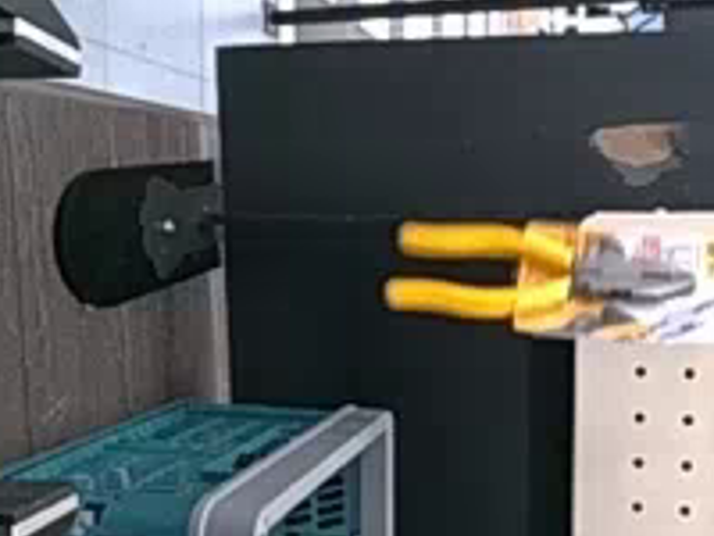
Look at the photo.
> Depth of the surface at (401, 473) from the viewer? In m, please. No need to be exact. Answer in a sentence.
The camera sees the surface at (401, 473) at a depth of 0.56 m.
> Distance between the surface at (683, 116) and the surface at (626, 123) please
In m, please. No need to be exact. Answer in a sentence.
The segment joining the surface at (683, 116) and the surface at (626, 123) has a length of 0.04 m.
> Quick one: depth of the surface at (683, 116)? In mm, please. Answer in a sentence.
Relative to the camera, the surface at (683, 116) sits at a depth of 504 mm.
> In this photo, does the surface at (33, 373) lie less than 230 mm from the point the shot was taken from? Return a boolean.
false
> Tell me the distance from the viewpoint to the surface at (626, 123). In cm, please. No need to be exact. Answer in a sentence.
The surface at (626, 123) sits 52 cm from the camera.
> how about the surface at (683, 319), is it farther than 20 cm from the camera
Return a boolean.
true
